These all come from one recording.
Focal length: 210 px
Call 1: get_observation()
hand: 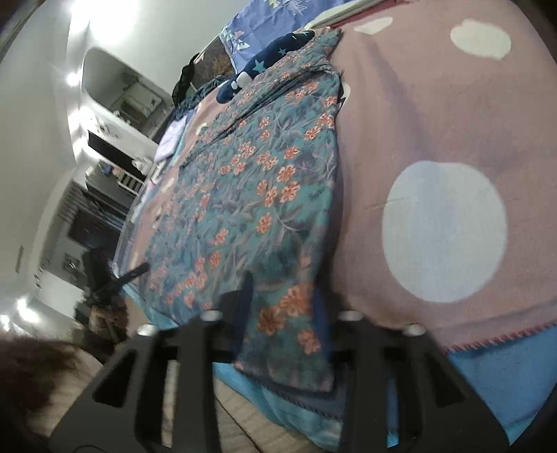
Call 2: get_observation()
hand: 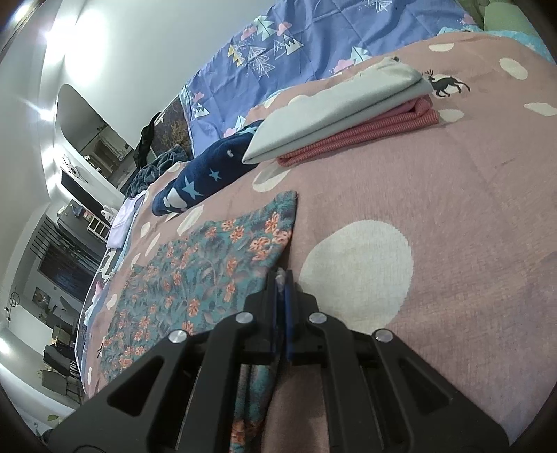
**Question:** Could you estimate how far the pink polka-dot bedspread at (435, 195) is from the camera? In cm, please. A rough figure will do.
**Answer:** 10

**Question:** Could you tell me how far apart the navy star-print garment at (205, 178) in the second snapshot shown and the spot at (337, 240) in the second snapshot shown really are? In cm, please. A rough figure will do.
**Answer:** 33

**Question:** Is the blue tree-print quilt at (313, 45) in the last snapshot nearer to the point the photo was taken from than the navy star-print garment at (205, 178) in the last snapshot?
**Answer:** no

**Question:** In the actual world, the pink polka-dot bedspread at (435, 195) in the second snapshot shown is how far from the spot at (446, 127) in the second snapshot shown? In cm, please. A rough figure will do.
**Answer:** 9

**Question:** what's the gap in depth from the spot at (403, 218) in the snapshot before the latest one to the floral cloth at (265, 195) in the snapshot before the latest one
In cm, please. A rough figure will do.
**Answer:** 10

